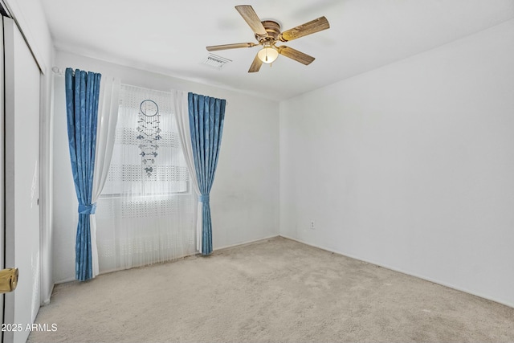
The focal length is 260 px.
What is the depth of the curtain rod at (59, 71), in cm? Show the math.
Opposite edges: (51, 68), (65, 73)
Actual span ≈ 14.7 cm
Apparent span = √((65 − 51)² + (73 − 68)²) = 15 px
Distance from the camera = focal length × actual span ÷ apparent span = 260 × 14.7 ÷ 15 = 254.8 cm
